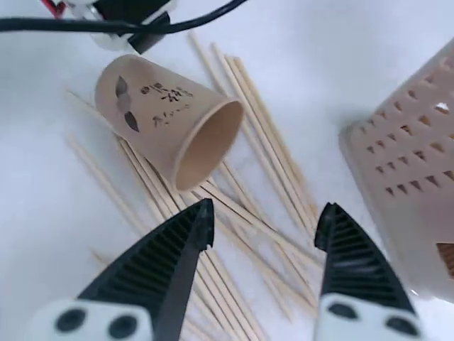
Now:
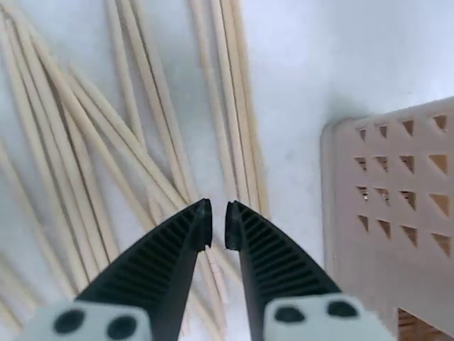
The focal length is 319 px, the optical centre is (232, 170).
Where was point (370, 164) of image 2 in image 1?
[376, 150]
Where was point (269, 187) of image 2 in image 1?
[314, 193]
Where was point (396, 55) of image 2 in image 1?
[375, 68]
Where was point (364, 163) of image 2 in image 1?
[371, 148]
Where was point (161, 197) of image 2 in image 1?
[241, 222]
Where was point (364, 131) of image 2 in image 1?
[365, 130]
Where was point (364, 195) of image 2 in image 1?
[382, 173]
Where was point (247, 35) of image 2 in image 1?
[263, 98]
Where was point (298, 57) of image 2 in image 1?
[302, 98]
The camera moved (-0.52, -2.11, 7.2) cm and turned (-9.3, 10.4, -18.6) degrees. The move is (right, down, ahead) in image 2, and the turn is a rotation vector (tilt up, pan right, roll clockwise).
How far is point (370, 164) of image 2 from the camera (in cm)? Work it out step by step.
Match in image 1: (376, 150)
Lens distortion: small
Corrected for the turn = (376, 150) rotated by (9.3, -10.4, 18.6) degrees = (320, 137)
Parallax in x = 320 - 370 = -50 px
Pixels from centre = 320 - 232 = 88 px
Depth = (focal length * move right - pixels from centre * move ahead) / parallax = (319 * (-0.52) - 88 * 7.2) / (-50) = (-165.88 - 633.6) / (-50) = -799.48 / (-50) = 16.0 cm
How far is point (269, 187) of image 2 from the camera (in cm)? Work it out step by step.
Match in image 1: (314, 193)
Lens distortion: small
Corrected for the turn = (314, 193) rotated by (9.3, -10.4, 18.6) degrees = (252, 157)
Parallax in y = 157 - 187 = -30 px
Pixels from centre = 157 - 170 = -13 px
Depth = (focal length * move down - pixels from centre * move ahead) / parallax = (319 * (-2.11) - (-13) * 7.2) / (-30) = (-673.09 - (-93.6)) / (-30) = -579.49 / (-30) = 19.3 cm
